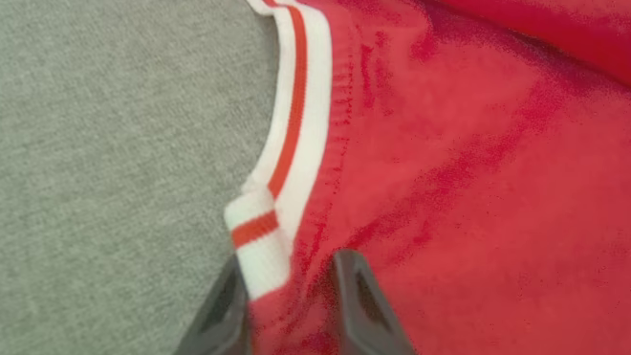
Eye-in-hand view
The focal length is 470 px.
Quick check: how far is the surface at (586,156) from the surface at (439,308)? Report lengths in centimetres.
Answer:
Just about 6.7 centimetres.
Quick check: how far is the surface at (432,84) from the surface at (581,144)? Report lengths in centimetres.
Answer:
Just about 4.5 centimetres.
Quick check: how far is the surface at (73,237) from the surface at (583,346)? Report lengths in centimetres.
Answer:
Just about 11.7 centimetres.
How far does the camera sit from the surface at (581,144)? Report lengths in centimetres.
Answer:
13.5 centimetres, roughly.
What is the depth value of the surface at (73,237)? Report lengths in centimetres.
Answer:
10.2 centimetres.
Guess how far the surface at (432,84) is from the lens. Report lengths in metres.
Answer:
Depth: 0.141 metres.
